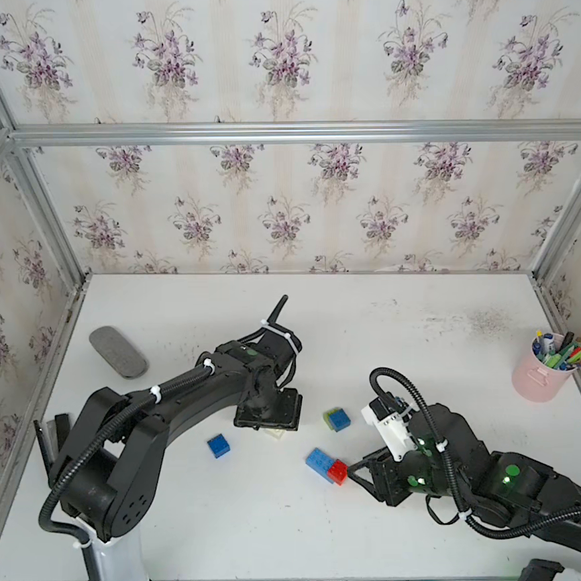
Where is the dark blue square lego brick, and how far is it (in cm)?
(339, 418), 93.1 cm
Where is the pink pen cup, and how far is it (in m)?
(534, 382), 0.947 m
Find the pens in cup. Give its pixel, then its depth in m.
(552, 349), 0.964 m
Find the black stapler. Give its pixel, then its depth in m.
(54, 435), 0.914 m
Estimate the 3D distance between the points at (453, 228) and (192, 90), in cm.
66.1
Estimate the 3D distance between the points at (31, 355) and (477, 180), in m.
1.043
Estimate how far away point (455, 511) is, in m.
0.852
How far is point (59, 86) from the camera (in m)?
0.902
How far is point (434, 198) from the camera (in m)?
1.118
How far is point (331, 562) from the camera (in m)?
0.823
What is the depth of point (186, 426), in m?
0.564
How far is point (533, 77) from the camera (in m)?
0.921
